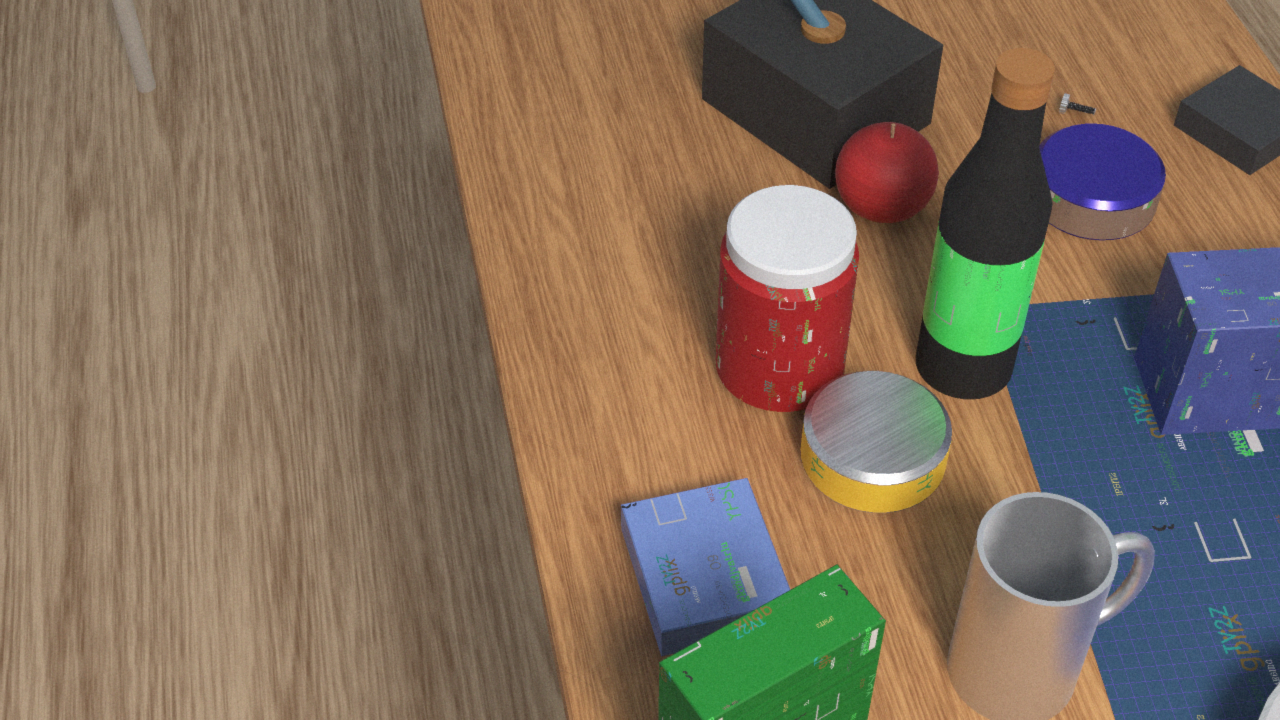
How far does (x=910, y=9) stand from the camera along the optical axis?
1.296 metres

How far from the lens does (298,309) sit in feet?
7.391

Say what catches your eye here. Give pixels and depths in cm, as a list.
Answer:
- bolt (1074, 106): 120.7 cm
- box (701, 560): 93.0 cm

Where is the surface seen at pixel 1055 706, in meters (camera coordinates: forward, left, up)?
(0.884, -0.215, -0.179)

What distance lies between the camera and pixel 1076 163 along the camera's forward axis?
1.127 m

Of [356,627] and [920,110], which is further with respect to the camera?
[356,627]

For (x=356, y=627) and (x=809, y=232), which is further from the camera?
(x=356, y=627)

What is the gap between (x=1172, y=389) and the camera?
993 mm

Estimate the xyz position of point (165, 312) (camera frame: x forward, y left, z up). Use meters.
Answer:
(2.250, 0.624, 0.062)

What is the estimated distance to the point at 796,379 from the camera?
1.002 metres

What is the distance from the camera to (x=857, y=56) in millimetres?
1142

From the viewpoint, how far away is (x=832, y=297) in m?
0.960

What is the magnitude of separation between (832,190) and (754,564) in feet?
1.092

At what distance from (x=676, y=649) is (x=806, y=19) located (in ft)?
1.515

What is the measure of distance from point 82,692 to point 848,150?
3.853 feet

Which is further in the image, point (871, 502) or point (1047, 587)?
point (871, 502)

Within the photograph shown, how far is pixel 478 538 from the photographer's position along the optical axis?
2.005m

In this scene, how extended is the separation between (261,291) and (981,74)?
1.281 m
